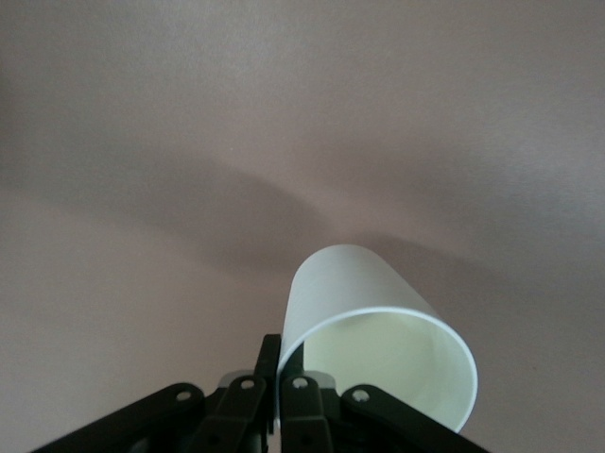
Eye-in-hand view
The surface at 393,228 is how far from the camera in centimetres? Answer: 26 centimeters
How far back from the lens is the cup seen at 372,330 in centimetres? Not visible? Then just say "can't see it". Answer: 21 centimeters
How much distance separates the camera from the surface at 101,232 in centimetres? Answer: 28 centimeters
